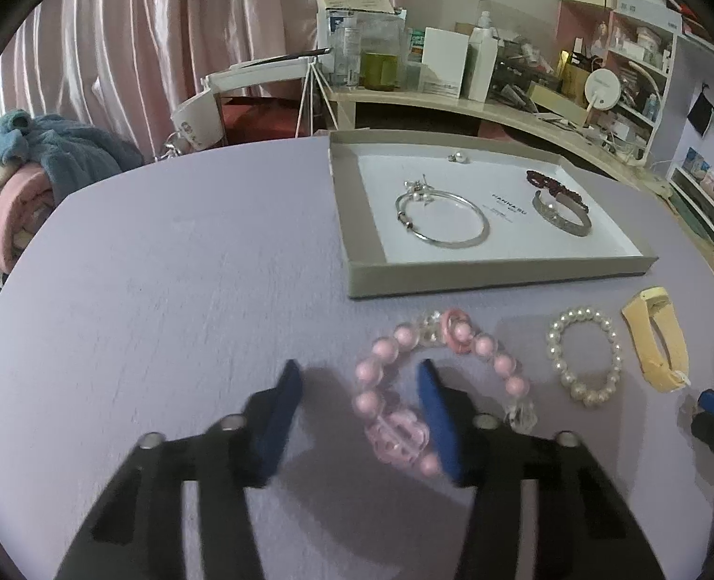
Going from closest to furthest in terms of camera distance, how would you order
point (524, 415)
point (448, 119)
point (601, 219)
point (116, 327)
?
point (524, 415) → point (116, 327) → point (601, 219) → point (448, 119)

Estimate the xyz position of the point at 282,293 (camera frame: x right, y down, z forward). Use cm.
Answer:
(-4.1, 0.2, 15.9)

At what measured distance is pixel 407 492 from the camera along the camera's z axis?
0.094 metres

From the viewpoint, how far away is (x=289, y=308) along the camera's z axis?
152 mm

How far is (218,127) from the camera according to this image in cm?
46.8

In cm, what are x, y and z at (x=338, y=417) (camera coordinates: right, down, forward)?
(-0.8, 5.5, 11.6)

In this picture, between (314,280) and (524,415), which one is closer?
(524,415)

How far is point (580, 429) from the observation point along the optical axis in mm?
105

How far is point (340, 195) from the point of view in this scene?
0.713ft

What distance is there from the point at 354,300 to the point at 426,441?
8.2 centimetres

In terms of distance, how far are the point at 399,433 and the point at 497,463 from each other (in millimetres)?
56

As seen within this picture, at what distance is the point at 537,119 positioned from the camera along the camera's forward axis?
2.018ft

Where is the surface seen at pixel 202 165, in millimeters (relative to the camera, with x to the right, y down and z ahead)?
(-176, -143, 276)

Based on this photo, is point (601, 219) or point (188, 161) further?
point (188, 161)

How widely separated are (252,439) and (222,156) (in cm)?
31.9

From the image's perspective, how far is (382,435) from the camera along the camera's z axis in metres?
0.109

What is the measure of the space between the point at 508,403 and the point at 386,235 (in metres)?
0.127

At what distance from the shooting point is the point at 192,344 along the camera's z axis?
13.5cm

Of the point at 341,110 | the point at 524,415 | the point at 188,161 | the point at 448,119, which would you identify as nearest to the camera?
the point at 524,415

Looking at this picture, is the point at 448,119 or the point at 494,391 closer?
the point at 494,391

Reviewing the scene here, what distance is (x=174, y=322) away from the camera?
0.472 feet

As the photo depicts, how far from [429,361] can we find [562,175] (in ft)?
1.121

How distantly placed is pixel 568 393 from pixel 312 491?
137mm
